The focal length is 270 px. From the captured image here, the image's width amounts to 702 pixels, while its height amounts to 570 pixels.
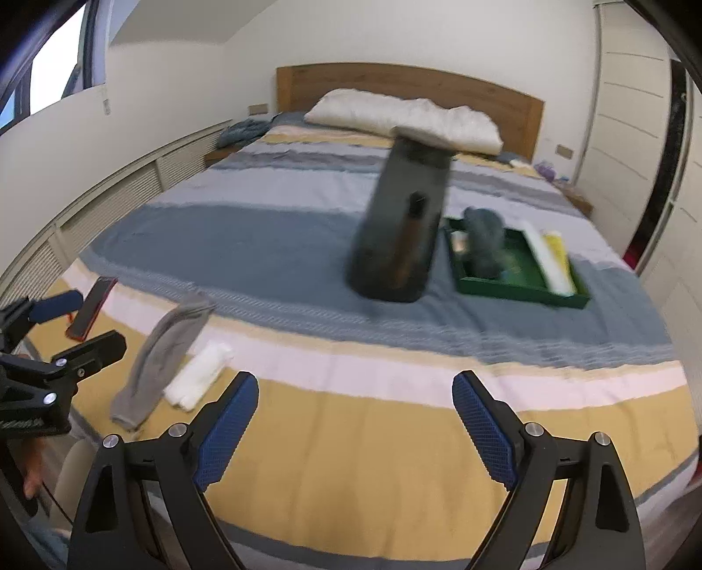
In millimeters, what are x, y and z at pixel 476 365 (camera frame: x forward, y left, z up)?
(357, -174, -98)

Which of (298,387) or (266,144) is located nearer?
(298,387)

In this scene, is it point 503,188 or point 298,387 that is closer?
point 298,387

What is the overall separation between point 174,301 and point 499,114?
201.2 centimetres

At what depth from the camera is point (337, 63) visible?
1345 mm

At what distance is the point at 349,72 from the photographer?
1383 millimetres

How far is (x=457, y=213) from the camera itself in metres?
0.780

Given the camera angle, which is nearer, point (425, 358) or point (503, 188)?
point (425, 358)

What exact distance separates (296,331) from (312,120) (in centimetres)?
144.9

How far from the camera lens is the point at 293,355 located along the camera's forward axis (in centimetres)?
36.1

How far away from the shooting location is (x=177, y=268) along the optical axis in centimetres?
50.1

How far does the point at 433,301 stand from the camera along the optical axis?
0.440 metres

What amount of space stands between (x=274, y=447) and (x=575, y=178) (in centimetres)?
238.4

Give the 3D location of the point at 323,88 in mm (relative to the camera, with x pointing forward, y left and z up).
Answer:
(1484, 203, 1416)

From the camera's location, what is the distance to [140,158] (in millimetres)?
1039

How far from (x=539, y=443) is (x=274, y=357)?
0.338m

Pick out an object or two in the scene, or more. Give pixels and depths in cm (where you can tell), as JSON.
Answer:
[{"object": "tall dark translucent container", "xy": [397, 228]}, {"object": "green tray", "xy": [518, 287], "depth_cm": 42.9}, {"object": "folded white cloth", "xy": [200, 375]}, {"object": "red-edged phone", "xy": [90, 311]}, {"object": "grey sock", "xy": [162, 347]}]

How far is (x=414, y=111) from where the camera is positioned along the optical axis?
1.292 m
